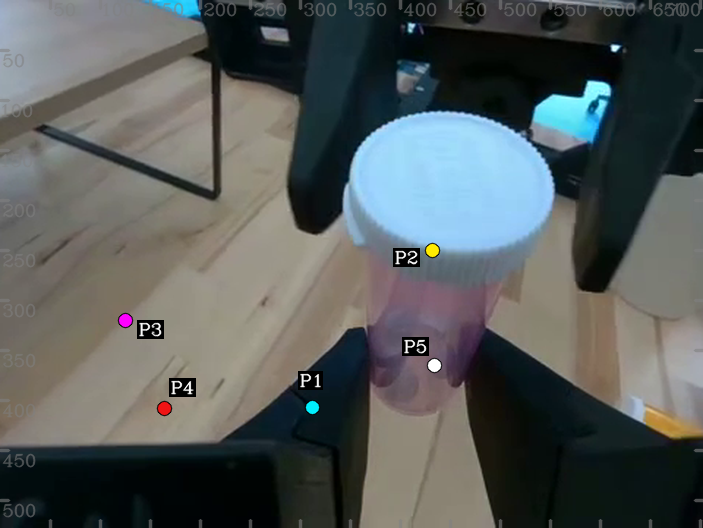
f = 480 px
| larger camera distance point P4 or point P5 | Point P4. |
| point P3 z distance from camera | 32.2 cm. |
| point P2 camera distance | 5.8 cm. |
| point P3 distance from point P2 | 31.2 cm. |
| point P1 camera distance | 6.9 cm. |
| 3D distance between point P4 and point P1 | 24.8 cm. |
